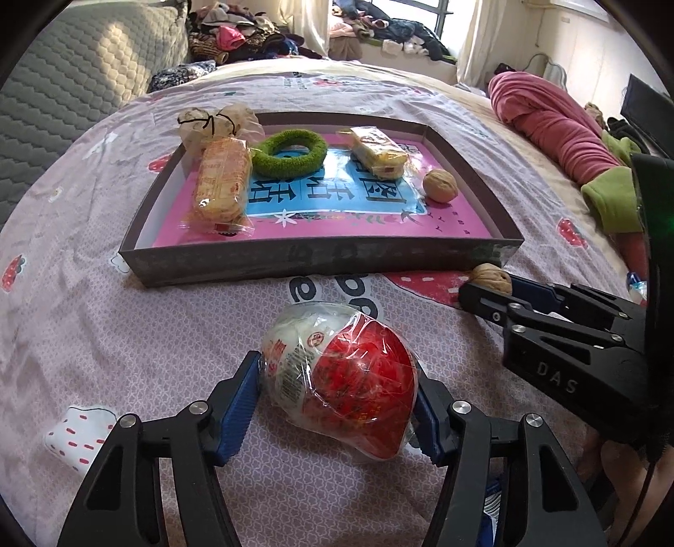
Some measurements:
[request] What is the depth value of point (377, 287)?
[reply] 16.6 cm
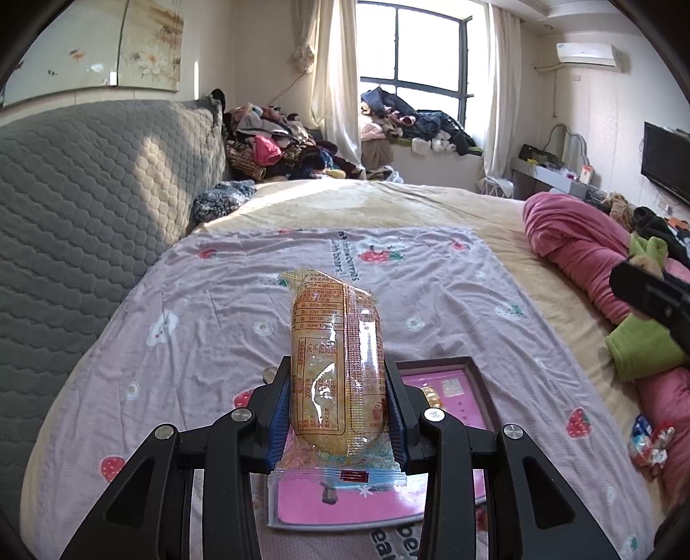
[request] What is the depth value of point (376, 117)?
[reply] 218.8 cm
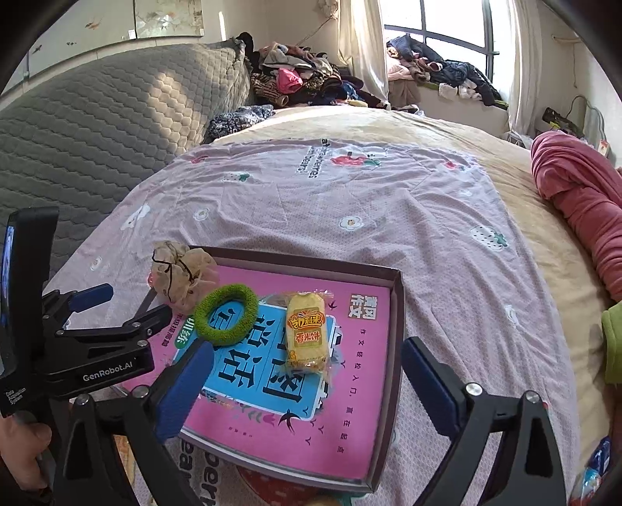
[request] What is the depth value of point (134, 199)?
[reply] 49.5 cm
